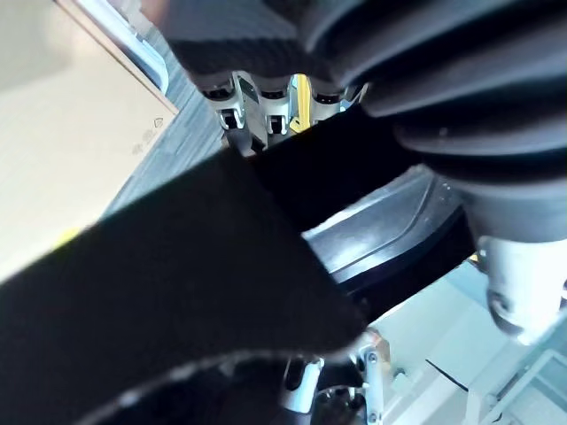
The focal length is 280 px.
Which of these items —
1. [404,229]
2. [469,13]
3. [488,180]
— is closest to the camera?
[469,13]

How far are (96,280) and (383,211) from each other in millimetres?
121

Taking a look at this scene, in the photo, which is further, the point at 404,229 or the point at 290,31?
the point at 404,229

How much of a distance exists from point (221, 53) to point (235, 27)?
0.036 ft

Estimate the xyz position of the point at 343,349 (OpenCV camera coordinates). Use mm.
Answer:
(16, 35, 81)

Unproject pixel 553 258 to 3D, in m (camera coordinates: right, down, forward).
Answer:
(0.074, 0.008, 0.078)

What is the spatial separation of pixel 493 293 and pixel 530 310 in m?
0.01

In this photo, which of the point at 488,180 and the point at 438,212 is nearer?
the point at 488,180

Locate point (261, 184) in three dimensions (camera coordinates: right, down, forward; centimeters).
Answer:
(-0.9, -1.5, 9.3)

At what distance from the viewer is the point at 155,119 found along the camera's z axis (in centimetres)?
42.8

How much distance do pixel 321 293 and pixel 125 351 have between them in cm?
5.8

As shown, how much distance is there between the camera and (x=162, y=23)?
69 millimetres

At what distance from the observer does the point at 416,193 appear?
13.6 cm

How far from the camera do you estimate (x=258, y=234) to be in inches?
3.45

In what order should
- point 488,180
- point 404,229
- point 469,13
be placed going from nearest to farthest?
1. point 469,13
2. point 488,180
3. point 404,229

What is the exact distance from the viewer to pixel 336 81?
0.217ft

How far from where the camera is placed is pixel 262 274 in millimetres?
85

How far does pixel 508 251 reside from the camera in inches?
3.16

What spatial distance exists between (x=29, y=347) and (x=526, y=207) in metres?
0.14

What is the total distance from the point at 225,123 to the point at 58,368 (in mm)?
116

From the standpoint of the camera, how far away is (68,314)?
0.08 metres

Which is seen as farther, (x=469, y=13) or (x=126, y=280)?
(x=126, y=280)

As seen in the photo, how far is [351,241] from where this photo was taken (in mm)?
143
